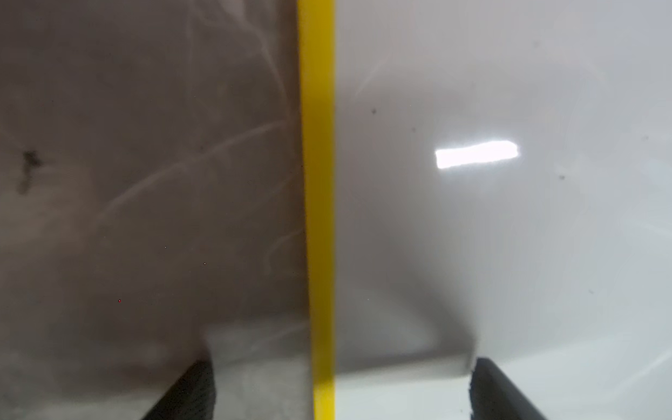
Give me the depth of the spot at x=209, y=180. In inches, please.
2.8 in
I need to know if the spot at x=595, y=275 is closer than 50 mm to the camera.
nope
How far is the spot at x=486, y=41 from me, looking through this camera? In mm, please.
62 mm
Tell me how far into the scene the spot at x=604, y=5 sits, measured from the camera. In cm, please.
6.0 cm
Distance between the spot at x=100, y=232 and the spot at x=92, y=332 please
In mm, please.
27 mm
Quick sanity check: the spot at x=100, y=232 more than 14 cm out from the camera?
nope
